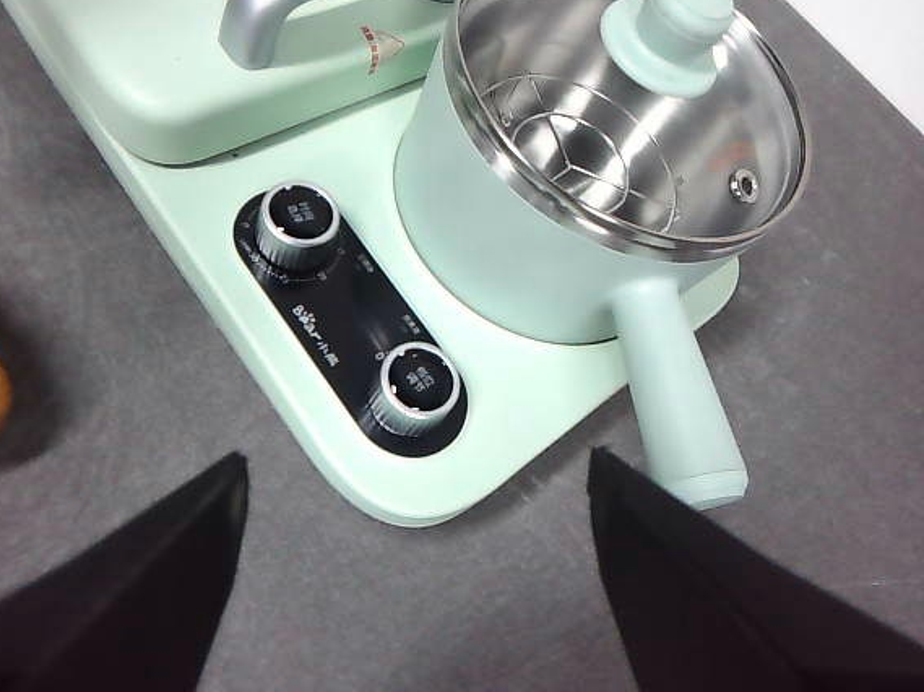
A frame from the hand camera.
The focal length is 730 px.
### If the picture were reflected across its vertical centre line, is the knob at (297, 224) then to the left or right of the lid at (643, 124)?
right

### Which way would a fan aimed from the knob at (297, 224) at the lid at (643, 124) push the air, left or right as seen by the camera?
right

